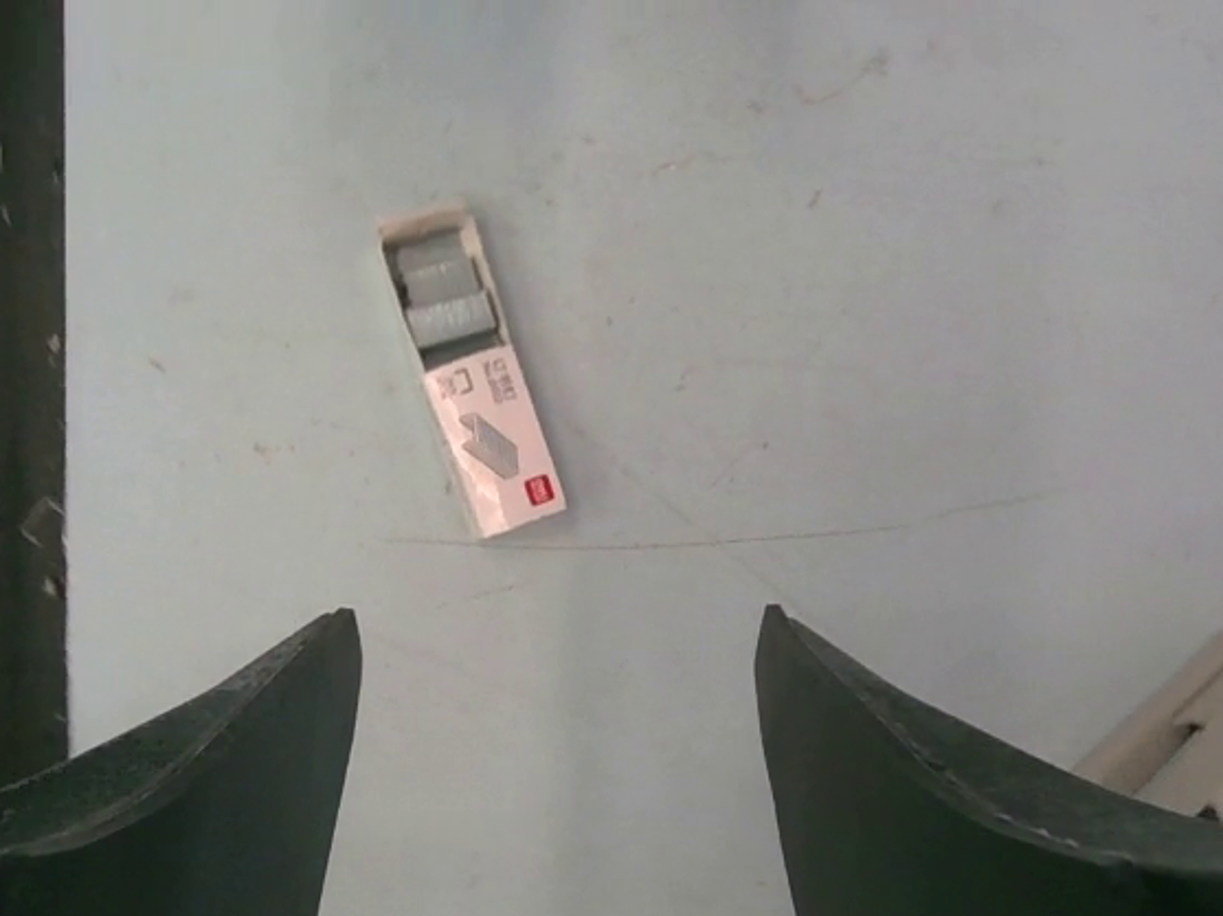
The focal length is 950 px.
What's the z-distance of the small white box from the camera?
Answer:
approx. 29.0 cm
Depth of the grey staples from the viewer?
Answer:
approx. 29.7 cm
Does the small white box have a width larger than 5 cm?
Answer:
no
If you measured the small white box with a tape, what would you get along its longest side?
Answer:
approx. 10.1 cm
